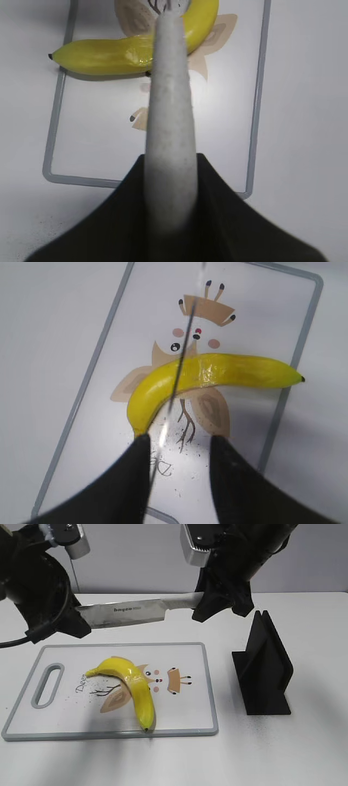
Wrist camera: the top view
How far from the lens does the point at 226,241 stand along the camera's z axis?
0.199ft

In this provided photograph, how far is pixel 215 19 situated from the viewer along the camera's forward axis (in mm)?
303

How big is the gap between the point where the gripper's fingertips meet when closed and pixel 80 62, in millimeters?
181

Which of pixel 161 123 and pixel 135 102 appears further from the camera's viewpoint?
pixel 135 102

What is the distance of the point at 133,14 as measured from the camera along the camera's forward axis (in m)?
0.295

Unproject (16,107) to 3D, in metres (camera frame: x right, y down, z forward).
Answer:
(-0.165, -0.014, 0.280)

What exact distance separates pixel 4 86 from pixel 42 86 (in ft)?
0.122

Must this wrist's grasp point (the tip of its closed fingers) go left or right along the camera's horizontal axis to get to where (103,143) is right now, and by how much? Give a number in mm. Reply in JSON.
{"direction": "left", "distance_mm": 74}

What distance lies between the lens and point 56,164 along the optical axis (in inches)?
10.82

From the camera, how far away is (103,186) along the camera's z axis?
27.9cm

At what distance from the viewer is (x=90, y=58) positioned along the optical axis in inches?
10.06

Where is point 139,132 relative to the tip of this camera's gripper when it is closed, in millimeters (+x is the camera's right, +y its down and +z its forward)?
(-38, -13, 164)

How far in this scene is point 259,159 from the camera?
0.298m

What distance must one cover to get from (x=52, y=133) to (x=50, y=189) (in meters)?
0.058

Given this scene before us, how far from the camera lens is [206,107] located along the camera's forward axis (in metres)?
0.295

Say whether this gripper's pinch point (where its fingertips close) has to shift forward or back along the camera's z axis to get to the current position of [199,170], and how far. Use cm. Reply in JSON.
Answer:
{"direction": "back", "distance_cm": 2.1}

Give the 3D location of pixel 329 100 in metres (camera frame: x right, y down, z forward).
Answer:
(0.179, -0.023, 0.312)

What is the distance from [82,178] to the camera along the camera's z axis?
277mm

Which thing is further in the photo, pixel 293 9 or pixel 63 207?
pixel 293 9

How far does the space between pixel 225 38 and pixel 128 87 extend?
12.3 cm

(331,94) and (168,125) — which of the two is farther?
(331,94)

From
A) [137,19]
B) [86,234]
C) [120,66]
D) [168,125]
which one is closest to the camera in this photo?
[86,234]

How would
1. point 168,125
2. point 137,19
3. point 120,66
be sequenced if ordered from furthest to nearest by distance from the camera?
point 137,19
point 120,66
point 168,125

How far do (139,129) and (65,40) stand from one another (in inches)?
4.84

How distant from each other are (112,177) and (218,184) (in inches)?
8.20

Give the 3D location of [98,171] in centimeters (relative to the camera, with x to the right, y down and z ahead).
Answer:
(-8.0, 5.2, 27.8)

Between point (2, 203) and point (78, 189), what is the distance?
74 millimetres
